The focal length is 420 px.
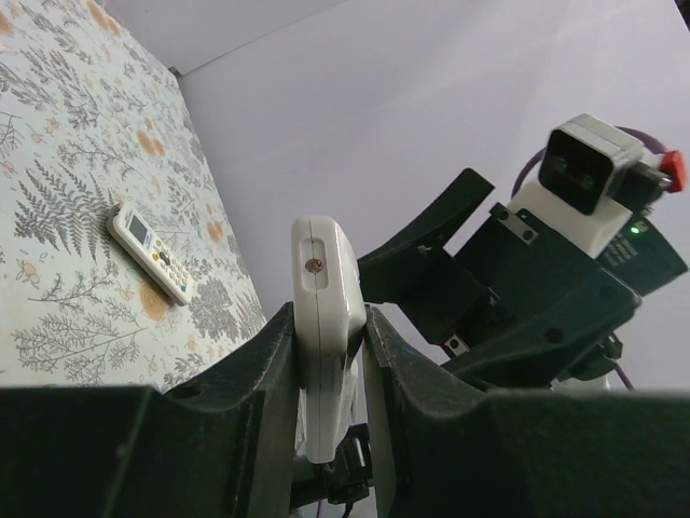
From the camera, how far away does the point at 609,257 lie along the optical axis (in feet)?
0.842

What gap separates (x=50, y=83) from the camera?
43.0cm

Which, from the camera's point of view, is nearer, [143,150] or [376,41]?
[143,150]

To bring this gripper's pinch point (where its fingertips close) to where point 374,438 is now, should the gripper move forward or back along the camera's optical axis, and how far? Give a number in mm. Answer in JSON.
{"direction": "back", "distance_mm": 48}

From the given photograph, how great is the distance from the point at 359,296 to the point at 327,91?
841mm

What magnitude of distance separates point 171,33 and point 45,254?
62.7 cm

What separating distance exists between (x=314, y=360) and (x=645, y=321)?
892 mm

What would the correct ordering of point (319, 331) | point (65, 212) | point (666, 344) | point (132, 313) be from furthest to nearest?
1. point (666, 344)
2. point (132, 313)
3. point (65, 212)
4. point (319, 331)

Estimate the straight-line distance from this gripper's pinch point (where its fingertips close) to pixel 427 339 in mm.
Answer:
139

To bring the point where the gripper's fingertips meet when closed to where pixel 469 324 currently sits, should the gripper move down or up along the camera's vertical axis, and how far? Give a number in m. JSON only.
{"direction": "down", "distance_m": 0.020}

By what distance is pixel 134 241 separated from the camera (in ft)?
1.404

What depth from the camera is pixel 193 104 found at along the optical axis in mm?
909

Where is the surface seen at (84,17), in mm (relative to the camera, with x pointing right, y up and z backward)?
(-342, 332, -566)

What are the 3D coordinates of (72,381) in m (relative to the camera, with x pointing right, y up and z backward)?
(-0.197, -0.088, -0.312)

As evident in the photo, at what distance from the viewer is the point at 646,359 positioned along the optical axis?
2.565 ft

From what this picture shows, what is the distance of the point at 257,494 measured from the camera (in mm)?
70

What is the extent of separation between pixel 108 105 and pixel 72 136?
123 millimetres

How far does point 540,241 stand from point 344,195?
647 mm

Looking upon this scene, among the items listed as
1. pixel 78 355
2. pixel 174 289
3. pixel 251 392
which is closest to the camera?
pixel 251 392

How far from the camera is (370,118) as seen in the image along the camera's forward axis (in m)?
0.869

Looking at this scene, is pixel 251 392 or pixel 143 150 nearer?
pixel 251 392

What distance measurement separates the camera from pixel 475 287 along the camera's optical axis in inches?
10.04

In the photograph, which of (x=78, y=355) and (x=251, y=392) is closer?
(x=251, y=392)

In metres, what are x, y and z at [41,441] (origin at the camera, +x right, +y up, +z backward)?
(-0.022, -0.013, -0.031)

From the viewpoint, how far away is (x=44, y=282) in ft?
1.057

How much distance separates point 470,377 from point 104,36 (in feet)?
2.238

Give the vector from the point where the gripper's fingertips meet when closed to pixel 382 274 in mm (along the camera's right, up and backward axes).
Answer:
(28, 11, -101)
